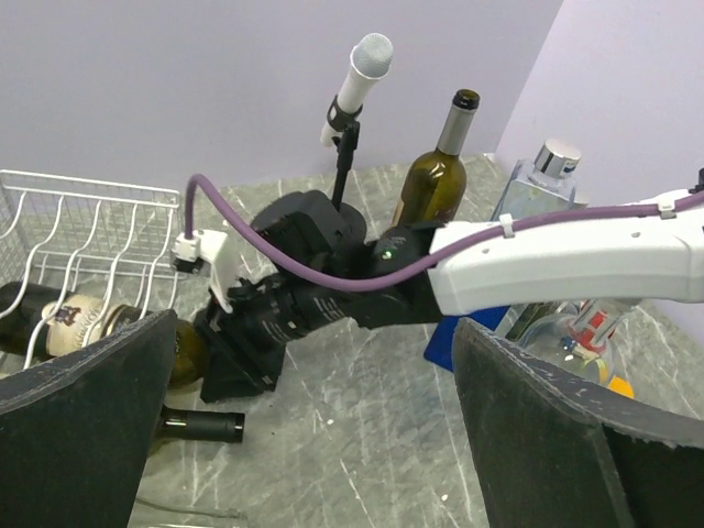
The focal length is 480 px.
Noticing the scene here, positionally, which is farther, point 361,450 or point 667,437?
point 361,450

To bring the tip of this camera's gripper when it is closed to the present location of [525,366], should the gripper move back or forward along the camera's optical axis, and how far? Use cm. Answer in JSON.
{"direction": "back", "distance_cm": 4.3}

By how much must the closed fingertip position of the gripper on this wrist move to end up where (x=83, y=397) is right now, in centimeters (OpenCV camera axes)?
(-3.7, 0.6, -6.5)

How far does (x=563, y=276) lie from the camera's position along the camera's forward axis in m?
0.32

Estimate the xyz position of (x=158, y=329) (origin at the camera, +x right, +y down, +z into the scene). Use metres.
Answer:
(-0.053, 0.018, 0.127)

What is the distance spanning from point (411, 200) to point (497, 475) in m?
0.51

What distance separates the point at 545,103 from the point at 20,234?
932 mm

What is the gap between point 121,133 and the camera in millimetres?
657

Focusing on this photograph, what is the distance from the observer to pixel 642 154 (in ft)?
2.62

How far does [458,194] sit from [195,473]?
430 mm

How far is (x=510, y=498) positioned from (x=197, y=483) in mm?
430

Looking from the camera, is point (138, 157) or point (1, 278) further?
point (138, 157)

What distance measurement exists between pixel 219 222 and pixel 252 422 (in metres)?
0.34

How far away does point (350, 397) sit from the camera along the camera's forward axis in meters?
0.56

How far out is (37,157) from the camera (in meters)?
0.62

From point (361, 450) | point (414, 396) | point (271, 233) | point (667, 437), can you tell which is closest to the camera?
point (667, 437)

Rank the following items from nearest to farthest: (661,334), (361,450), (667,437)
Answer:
(667,437) < (361,450) < (661,334)

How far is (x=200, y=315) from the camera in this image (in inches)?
16.77

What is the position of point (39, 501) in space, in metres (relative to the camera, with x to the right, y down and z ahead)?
(-0.049, 0.037, 0.071)

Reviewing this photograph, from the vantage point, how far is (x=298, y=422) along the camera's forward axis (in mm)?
524

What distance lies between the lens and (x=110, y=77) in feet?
1.97

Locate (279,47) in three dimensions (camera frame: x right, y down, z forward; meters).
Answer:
(-0.104, -0.312, 0.682)

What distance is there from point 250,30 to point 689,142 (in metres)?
0.67

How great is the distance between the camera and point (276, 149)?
0.80m

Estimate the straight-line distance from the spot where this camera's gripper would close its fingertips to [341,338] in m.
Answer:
0.48

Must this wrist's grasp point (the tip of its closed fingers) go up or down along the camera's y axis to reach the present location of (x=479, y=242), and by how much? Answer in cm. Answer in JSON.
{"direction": "up", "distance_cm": 3.4}
